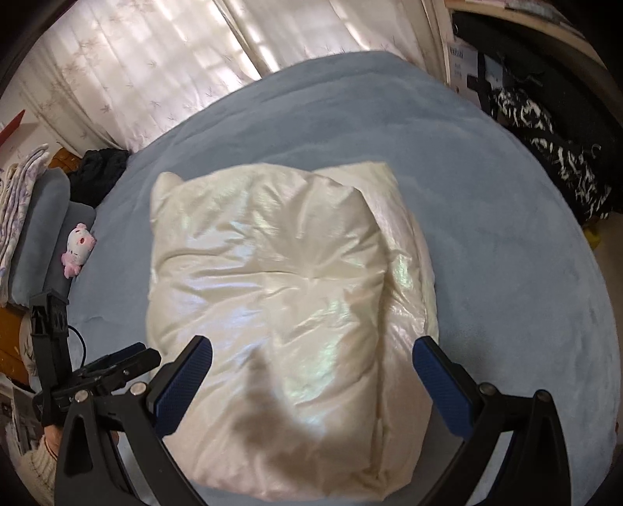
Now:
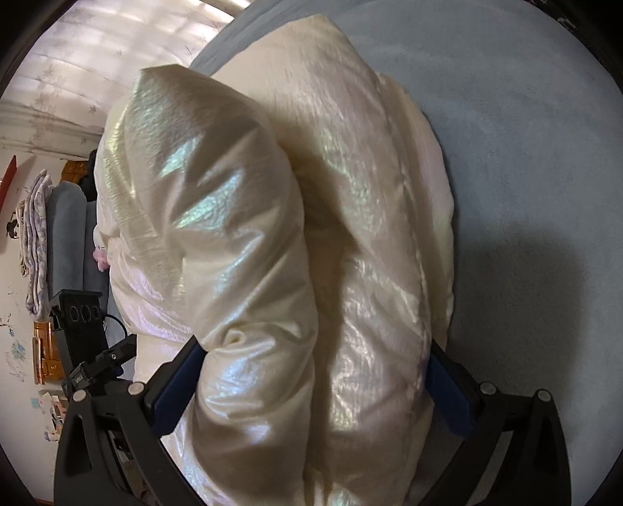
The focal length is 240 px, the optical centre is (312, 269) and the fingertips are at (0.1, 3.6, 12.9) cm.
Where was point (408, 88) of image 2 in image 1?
[417, 216]
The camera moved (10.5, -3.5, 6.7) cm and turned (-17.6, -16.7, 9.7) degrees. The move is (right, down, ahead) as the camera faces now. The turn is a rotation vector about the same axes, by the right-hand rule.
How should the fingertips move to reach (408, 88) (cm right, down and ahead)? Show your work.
Same point in image 1: (417, 216)
Lens distortion: large, but it has little effect on this depth
Without the rotation = (417, 216) rotated by (17.6, 16.7, -9.7) degrees = (520, 75)
Disparity in x = 520 - 408 = 112 px
Pixels from centre = 520 - 312 = 208 px
Depth = (focal length * move right - pixels from centre * move ahead) / disparity = (240 * 10.5 - 208 * 6.7) / 112 = (2520 - 1393.6) / 112 = 1126.4 / 112 = 10.1 cm
Right of the camera ≈ 5.6 cm
Down from the camera ≈ -10.5 cm
Offset = (right, down, depth) - fingertips = (5.6, -10.5, 10.1) - (0.1, 3.6, 12.9) = (5.5, -14.1, -2.8) cm
Between the fingers? no
